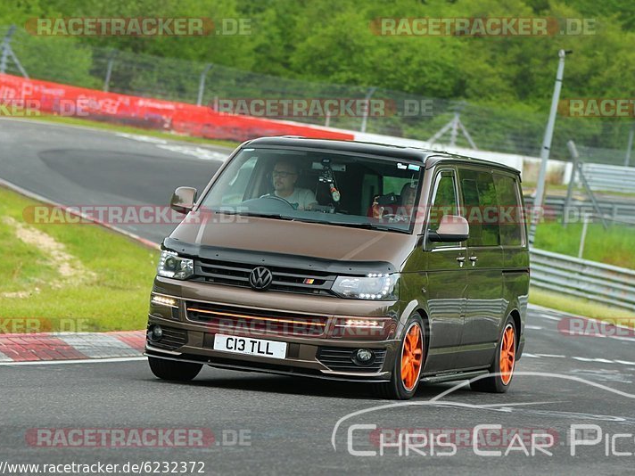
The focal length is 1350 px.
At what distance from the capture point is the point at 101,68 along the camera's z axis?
152ft

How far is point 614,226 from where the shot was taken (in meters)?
39.3

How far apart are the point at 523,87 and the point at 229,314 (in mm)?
66425

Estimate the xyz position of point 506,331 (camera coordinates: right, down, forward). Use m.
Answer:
(1.81, 0.90, 12.96)

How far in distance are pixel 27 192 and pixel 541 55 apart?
173 feet

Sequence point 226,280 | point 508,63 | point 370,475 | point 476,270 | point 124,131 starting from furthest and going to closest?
1. point 508,63
2. point 124,131
3. point 476,270
4. point 226,280
5. point 370,475

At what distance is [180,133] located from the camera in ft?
144

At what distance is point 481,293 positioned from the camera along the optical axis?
1194 centimetres

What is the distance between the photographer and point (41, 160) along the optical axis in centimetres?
3061

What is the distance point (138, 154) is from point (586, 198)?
52.6 ft

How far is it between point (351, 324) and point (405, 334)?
0.56 meters

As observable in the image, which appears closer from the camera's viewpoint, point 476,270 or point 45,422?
point 45,422

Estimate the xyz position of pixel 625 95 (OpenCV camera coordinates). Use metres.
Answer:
(16.59, -7.66, 72.63)

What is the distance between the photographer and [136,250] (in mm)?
23010

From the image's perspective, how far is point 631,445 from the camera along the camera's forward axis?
28.5ft

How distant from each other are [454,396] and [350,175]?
2.42m

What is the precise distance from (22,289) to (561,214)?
2659 centimetres

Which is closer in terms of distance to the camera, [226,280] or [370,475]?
[370,475]

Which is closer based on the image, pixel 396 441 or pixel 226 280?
pixel 396 441

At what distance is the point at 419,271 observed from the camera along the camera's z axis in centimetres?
1044

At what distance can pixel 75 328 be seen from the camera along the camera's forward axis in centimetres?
1400

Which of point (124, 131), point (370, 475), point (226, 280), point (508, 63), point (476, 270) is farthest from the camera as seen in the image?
point (508, 63)

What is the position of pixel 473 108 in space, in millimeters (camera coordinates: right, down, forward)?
(5221, -4353, 45264)
